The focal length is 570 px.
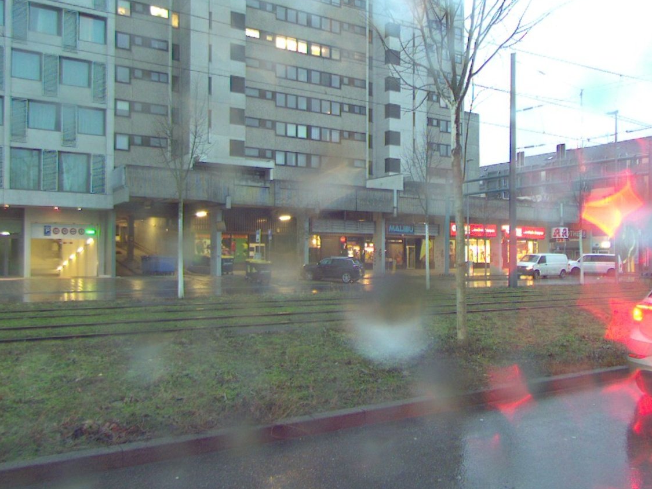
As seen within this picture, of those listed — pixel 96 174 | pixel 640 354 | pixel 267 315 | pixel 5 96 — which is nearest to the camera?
pixel 640 354

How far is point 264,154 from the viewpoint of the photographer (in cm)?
5484

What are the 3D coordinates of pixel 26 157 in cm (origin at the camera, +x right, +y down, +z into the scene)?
(-1786, -499, 3307)

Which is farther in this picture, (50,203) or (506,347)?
(50,203)

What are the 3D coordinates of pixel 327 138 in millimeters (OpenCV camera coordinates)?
(66, -10453, 58723)

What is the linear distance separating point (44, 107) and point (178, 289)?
80.1 ft

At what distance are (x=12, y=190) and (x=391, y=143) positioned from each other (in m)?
38.3

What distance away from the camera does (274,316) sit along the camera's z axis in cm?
1108

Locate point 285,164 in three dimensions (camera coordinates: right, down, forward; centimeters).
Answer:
(-406, -758, 5604)

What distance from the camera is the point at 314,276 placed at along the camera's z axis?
37201mm

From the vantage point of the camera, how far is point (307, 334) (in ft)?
28.3

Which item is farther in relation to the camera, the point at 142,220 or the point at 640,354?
the point at 142,220

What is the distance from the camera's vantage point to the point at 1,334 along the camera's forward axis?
26.5ft

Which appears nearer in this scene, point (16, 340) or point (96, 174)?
point (16, 340)

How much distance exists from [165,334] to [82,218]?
3198 centimetres

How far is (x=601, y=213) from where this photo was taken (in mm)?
62790

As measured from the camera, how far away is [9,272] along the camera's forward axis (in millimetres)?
34254

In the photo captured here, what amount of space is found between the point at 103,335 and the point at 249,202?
39.2m

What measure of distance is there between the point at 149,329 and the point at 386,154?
53591 millimetres

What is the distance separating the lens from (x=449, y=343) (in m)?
7.58

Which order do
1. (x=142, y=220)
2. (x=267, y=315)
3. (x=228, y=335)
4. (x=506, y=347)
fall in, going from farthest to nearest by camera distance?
(x=142, y=220) → (x=267, y=315) → (x=228, y=335) → (x=506, y=347)

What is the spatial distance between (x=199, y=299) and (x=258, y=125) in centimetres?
4182

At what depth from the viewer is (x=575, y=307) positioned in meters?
13.5
